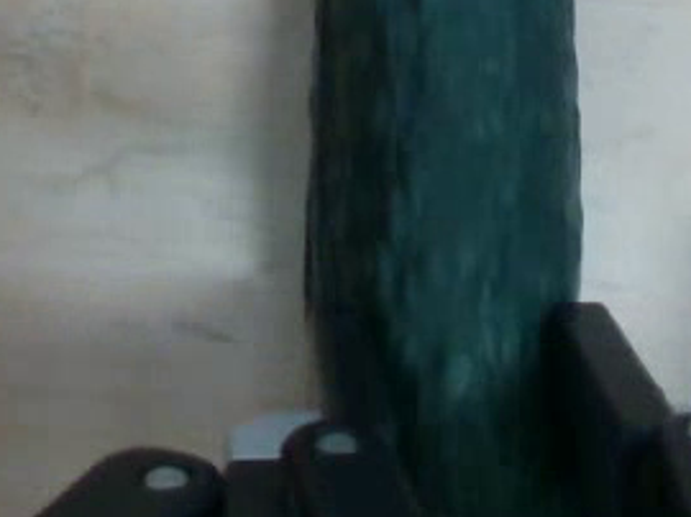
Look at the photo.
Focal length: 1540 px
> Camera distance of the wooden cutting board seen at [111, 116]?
0.217 metres
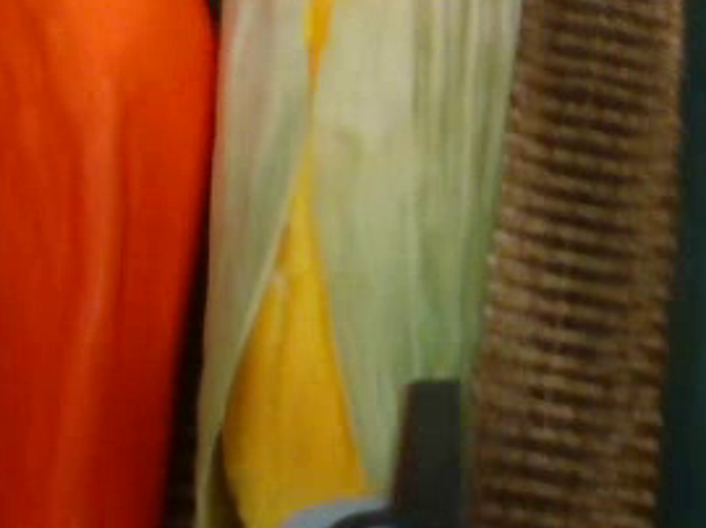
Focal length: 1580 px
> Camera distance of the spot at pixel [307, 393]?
0.260 metres
